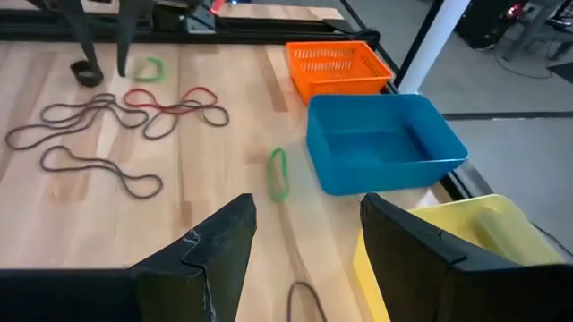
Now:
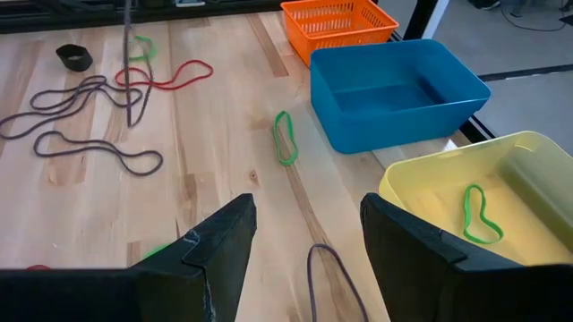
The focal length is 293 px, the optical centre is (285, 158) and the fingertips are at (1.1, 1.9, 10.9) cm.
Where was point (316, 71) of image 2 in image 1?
[313, 114]
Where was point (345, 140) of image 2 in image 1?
[334, 183]
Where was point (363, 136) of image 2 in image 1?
[350, 180]
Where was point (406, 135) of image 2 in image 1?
[390, 183]
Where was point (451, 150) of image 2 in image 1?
[427, 207]
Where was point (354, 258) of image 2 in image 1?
[331, 297]
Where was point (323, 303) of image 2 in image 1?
out of view
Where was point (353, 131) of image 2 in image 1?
[341, 177]
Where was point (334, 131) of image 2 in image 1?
[325, 172]
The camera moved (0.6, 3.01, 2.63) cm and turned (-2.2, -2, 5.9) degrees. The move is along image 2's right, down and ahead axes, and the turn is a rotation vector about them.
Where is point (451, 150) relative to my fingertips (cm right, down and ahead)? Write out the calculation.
Match in image 1: (427, 207)
Lens distortion: small
Without the rotation = (427, 207) rotated by (2.2, 2, -5.9) degrees = (443, 181)
Disparity in y = 181 - 150 = 31 px
Pixels from centre = 181 - 158 = 23 px
Depth = (focal length · move down - pixels from centre · move ahead) / disparity = (293 · 3.01 - 23 · 2.63) / 31 = (881.93 - 60.49) / 31 = 821.44 / 31 = 26.5 cm
Right of the camera ≈ 15.2 cm
Down from the camera ≈ -0.7 cm
From the fingertips = (right, down, depth) - fingertips = (15.2, -0.7, 26.5) - (1.1, 1.9, 10.9) = (14.1, -2.6, 15.6) cm
If I closed now, would that point be between the fingertips? no
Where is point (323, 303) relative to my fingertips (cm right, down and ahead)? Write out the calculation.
Match in image 1: out of view, so can't triangulate
Depth by eye ≈ 23.9 cm
Right of the camera = (x - centre x) · depth / focal length = (323 - 285) · 23.9 / 293 = 3.1 cm
Down from the camera = (y - centre y) · depth / focal length = (303 - 158) · 23.9 / 293 = 11.8 cm
From the fingertips = (right, down, depth) - fingertips = (3.1, 11.8, 23.9) - (1.1, 1.9, 10.9) = (2.0, 9.9, 13.0) cm
If I closed now, would that point be between the fingertips? no
